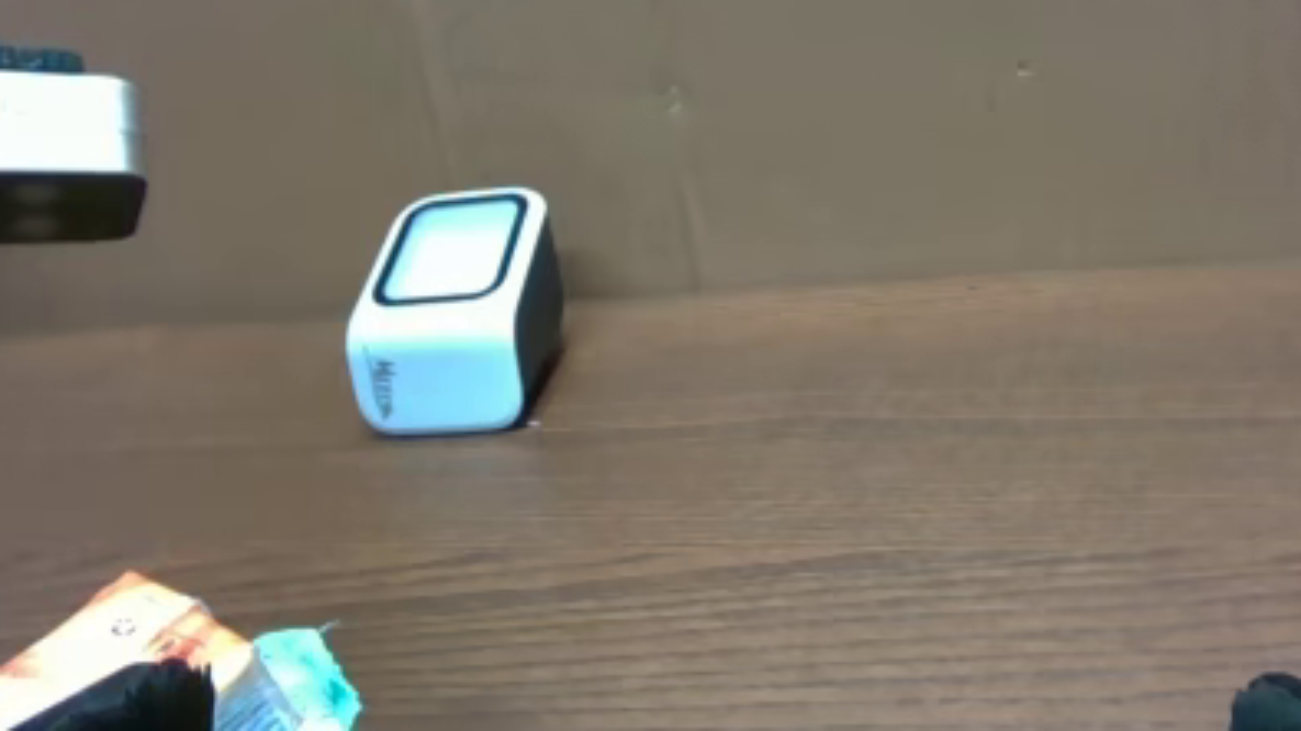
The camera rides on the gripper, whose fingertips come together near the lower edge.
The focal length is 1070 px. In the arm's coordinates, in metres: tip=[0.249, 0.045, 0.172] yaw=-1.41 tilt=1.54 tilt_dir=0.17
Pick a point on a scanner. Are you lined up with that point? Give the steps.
Scanner: pixel (456, 314)
Going straight down, the gripper lands: below the image
Error right in the image: about -0.151 m
Error up in the image: about 0.397 m
Image right, in the arm's axes = (cos(yaw), sin(yaw)) = (cos(-1.41), sin(-1.41)) = (0.160, -0.987)
Image up, in the arm's axes = (-sin(yaw), cos(yaw)) = (0.987, 0.160)
Move = error right * image right + error up * image up = -0.151 * (0.160, -0.987) + 0.397 * (0.987, 0.160) = (0.368, 0.213) m
Target = tip + move = (0.249, 0.045) + (0.368, 0.213) = (0.617, 0.258) m
Distance to move = sqrt(0.368^2 + 0.213^2) = 0.425 m
Lined up (within 0.02 m)? 0.425 >= 0.02, so no
